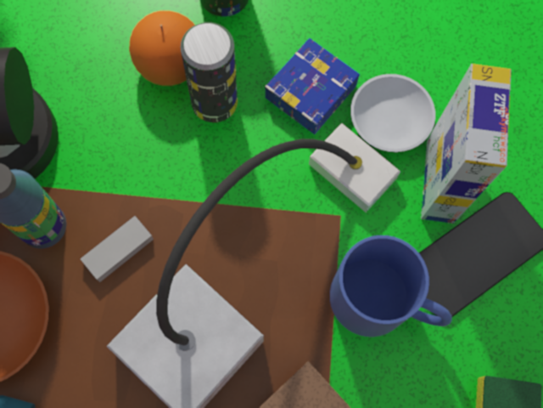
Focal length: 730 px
Operator: What's the camera's distance to the surface at [142, 281], in centimetres?
Robot: 78
Operator: How far does the camera sit from the mug located at [383, 288], in centimetres?
Robot: 78
Operator: What's the spatial distance between the surface at [271, 114] and the bowl located at [393, 112], in centimetres?
Robot: 14
Operator: From where this photo was taken, how far away is the bowl located at [393, 112], in centimetres?
Robot: 84
Operator: Estimate how far from the lens the box located at [467, 144] is. Give it in centimetres.
Robot: 64
